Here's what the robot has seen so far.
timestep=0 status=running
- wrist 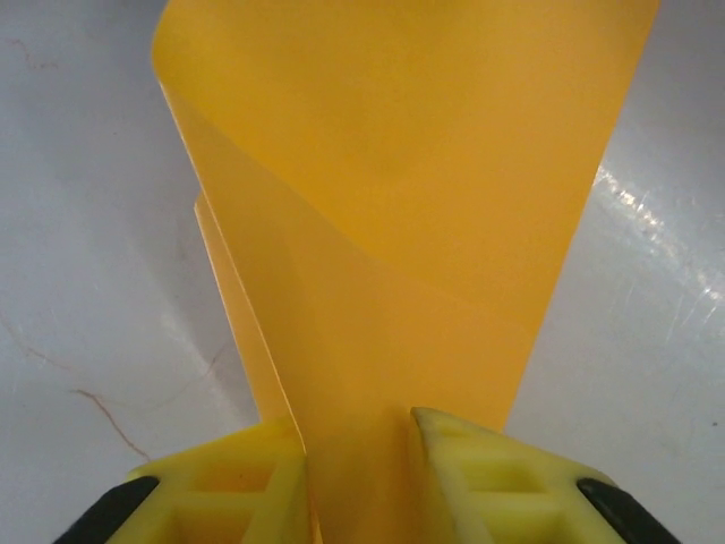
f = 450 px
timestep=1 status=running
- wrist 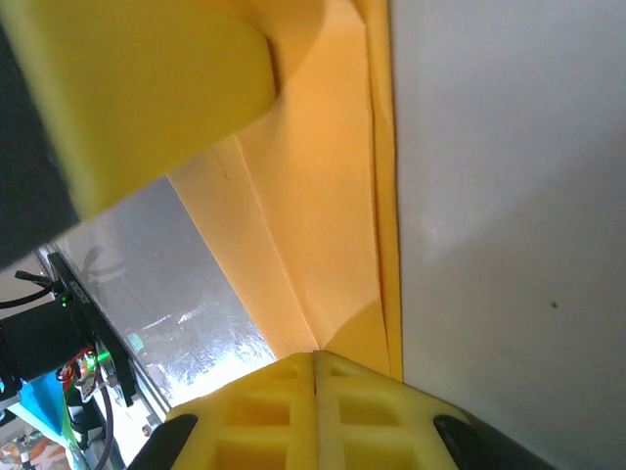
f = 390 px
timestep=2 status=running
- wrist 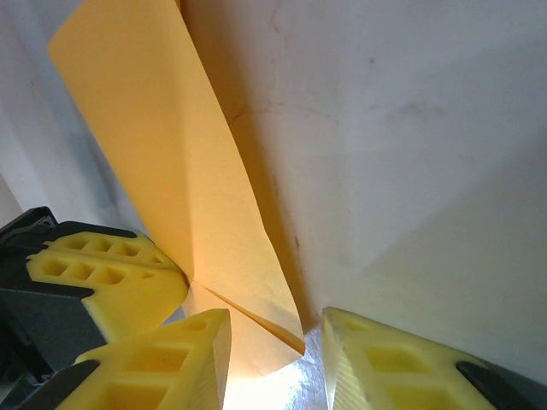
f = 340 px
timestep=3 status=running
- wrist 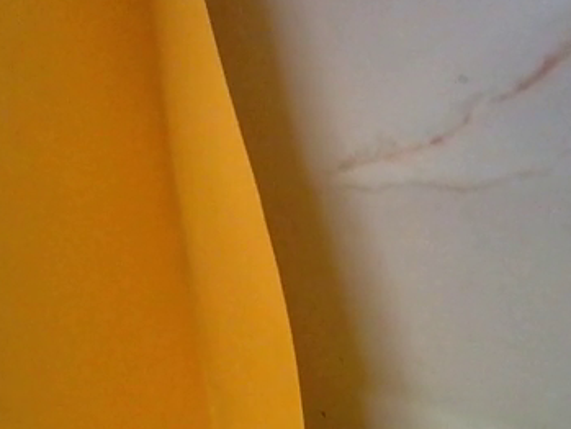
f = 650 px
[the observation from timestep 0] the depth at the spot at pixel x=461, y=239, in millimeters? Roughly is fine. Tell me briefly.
The depth at the spot at pixel x=461, y=239 is 111 mm.
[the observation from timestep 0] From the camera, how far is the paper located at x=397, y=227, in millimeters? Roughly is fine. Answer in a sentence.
From where the picture was taken, the paper located at x=397, y=227 is about 114 mm away.
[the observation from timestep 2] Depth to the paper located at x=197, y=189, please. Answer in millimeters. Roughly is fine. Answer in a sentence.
Along the camera's viewing axis, the paper located at x=197, y=189 is 107 mm out.
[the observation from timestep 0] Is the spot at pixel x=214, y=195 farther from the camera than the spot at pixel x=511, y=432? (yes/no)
Yes
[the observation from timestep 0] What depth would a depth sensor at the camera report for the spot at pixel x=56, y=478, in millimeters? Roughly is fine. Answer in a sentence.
Measured from the camera, the spot at pixel x=56, y=478 is 118 mm away.
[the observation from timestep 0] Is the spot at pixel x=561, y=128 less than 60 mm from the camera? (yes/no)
No
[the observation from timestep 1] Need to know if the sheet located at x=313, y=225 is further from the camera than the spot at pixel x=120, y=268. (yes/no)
No
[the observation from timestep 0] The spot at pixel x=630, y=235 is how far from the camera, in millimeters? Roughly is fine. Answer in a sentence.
The range from the camera to the spot at pixel x=630, y=235 is 108 mm.
